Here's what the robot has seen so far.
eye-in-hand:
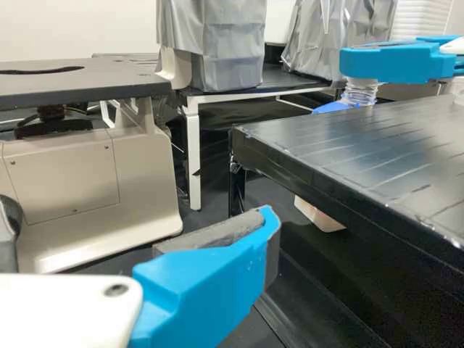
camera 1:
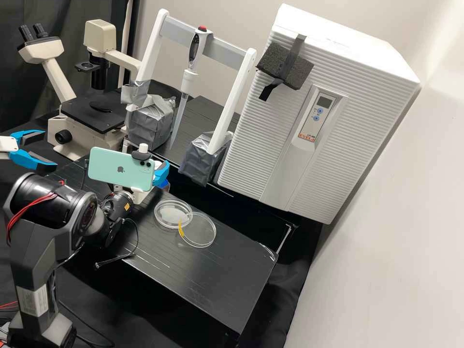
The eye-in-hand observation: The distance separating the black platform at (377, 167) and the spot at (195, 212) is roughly 275 millimeters.
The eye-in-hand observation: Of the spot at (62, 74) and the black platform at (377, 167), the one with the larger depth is the spot at (62, 74).
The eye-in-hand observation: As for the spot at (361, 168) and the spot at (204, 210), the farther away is the spot at (204, 210).
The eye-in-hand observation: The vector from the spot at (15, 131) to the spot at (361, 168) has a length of 321 millimeters.
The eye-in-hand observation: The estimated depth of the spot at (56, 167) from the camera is 302 millimeters.
